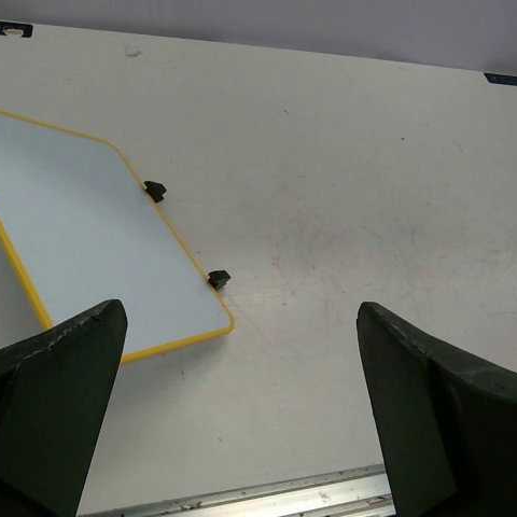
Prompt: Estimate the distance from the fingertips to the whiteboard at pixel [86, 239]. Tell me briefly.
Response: About 28.1 cm from the whiteboard at pixel [86, 239].

